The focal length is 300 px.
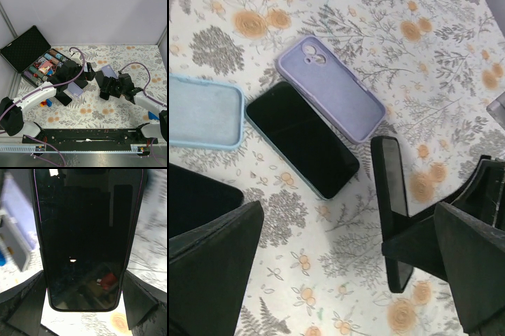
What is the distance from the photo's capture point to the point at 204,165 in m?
0.322

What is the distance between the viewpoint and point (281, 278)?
32.3 cm

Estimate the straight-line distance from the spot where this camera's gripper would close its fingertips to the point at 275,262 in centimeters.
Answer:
20.6

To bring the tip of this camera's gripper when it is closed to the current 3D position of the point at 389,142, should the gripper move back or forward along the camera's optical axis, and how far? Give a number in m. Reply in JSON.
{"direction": "forward", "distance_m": 0.143}

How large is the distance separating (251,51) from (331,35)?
12.0cm

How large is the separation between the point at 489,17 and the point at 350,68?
1.236 ft

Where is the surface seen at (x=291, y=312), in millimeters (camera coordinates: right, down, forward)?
(-48, 153, 319)

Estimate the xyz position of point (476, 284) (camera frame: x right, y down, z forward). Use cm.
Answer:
(4.6, 3.9, 9.7)

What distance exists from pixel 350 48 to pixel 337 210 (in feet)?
0.777

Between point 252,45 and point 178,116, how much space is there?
5.10 inches

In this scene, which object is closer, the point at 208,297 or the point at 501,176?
the point at 208,297

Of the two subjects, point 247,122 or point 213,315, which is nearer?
point 213,315

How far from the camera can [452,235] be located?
0.119m

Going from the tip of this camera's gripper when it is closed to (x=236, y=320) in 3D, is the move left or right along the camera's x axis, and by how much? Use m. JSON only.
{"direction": "left", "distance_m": 0.044}

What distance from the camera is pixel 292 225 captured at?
1.122ft

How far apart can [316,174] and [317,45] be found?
0.600ft

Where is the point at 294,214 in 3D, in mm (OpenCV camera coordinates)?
(-48, 53, 346)

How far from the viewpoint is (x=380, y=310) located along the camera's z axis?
35.7 centimetres

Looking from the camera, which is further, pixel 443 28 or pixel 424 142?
pixel 443 28

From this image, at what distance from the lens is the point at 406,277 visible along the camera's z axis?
28.7 centimetres

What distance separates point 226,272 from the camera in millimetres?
112

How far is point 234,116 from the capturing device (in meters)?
0.344

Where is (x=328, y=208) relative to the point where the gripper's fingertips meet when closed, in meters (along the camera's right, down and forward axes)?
(-0.014, 0.029, 0.215)

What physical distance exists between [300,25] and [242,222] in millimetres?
360

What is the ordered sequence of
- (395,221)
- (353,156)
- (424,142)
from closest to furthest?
(395,221) → (353,156) → (424,142)

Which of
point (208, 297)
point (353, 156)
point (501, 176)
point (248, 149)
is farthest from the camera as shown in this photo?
point (353, 156)

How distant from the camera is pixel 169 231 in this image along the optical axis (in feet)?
0.946
